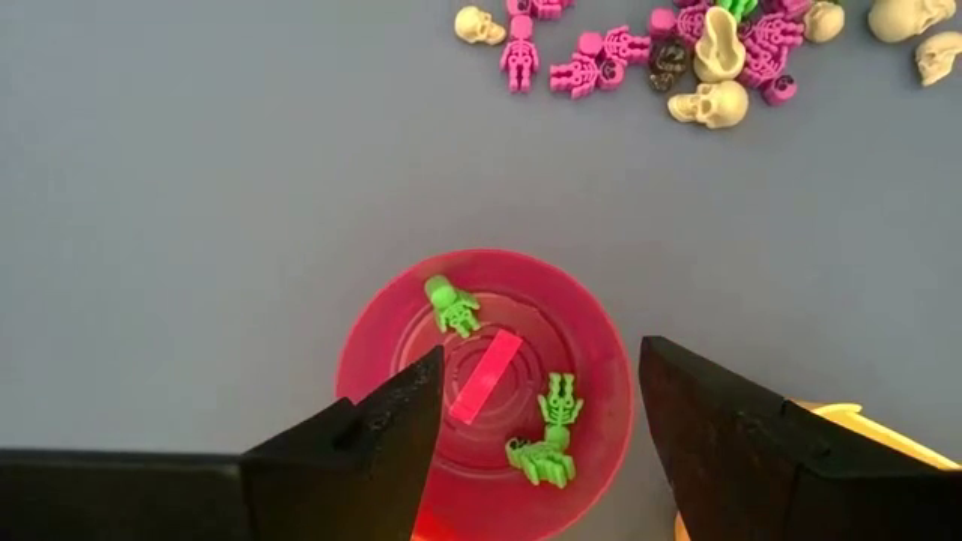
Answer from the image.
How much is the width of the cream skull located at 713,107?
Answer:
approx. 2.0 cm
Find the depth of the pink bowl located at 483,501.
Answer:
approx. 21.7 cm
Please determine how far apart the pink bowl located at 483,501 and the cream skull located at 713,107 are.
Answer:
approx. 20.7 cm
